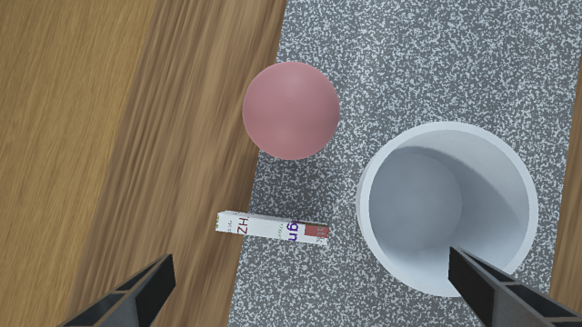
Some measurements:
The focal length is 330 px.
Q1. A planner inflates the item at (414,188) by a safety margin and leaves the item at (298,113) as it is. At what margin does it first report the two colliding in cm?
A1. roughly 2.9 cm

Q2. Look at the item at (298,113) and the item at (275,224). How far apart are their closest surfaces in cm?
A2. roughly 4.3 cm

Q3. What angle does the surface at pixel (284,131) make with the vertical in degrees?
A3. roughly 55 degrees

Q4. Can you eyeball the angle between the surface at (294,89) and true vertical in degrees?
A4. roughly 79 degrees

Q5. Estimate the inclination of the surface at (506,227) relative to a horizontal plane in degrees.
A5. roughly 86 degrees

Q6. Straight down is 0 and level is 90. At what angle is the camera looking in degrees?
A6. roughly 4 degrees

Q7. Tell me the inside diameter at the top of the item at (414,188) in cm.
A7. roughly 8.8 cm

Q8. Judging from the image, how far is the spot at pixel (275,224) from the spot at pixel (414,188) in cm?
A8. roughly 10.6 cm

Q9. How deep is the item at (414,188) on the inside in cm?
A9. roughly 6.2 cm

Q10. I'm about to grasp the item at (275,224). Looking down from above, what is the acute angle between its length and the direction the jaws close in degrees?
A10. roughly 9 degrees

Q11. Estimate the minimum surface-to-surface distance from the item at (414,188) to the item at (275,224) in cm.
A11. roughly 2.0 cm

